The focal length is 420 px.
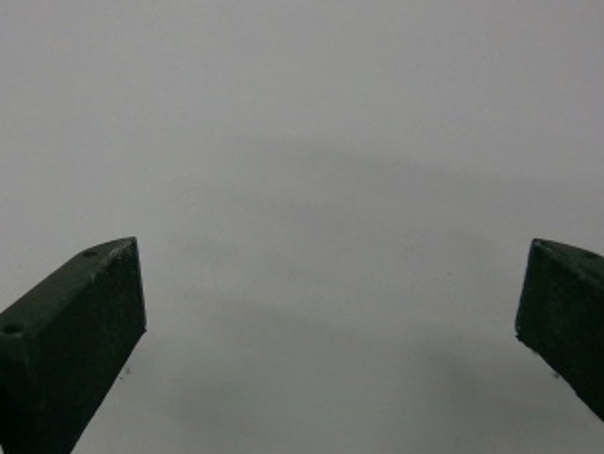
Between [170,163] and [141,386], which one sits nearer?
[141,386]

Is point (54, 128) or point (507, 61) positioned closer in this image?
point (54, 128)

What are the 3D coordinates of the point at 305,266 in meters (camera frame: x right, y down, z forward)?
(0.001, 0.013, 0.134)

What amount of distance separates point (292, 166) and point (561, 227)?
97 mm

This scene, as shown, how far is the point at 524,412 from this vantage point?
11.3cm

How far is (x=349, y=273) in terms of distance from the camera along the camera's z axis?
133 mm

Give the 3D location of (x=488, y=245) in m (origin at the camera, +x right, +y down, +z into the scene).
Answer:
(0.063, 0.006, 0.141)

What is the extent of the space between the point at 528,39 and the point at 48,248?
0.23 metres

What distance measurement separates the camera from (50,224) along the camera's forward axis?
140mm

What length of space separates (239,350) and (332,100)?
0.11m

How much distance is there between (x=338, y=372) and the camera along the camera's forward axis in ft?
0.39

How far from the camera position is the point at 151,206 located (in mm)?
145

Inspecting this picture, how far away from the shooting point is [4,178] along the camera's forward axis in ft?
0.49

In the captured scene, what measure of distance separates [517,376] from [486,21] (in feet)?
0.58

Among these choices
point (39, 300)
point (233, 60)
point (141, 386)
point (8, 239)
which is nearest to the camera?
point (39, 300)

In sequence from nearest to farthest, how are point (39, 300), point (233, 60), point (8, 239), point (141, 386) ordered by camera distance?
point (39, 300)
point (141, 386)
point (8, 239)
point (233, 60)

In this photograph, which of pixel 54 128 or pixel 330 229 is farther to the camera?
pixel 54 128

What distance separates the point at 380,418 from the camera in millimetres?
111

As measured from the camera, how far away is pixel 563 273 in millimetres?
82

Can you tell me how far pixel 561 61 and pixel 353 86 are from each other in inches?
3.95

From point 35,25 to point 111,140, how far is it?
0.316 feet

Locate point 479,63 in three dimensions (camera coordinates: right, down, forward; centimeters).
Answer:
(8.2, -7.5, 19.2)

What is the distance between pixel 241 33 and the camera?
0.20 m
